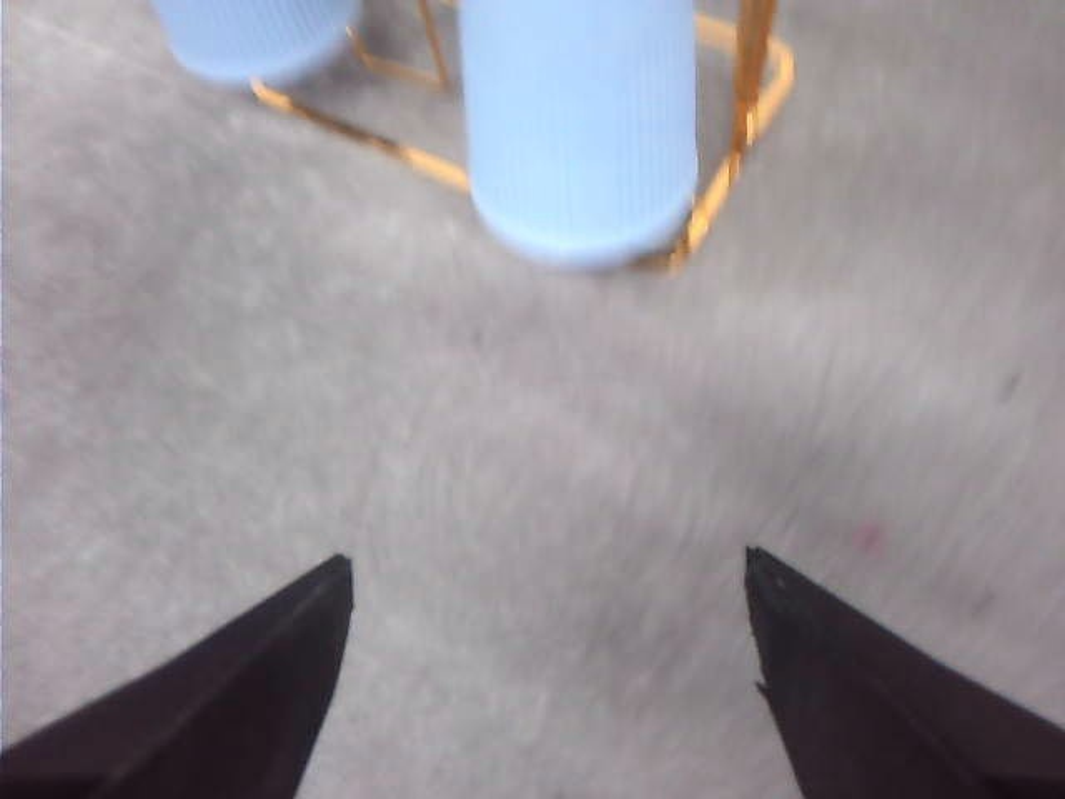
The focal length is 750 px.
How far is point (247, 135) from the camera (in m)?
0.35
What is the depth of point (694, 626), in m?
0.24
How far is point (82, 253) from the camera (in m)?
0.33
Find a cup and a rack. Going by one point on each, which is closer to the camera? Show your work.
Cup: pixel (579, 125), depth: about 21.9 cm
Rack: pixel (731, 157), depth: about 31.4 cm
Depths: 21.9 < 31.4
Answer: cup
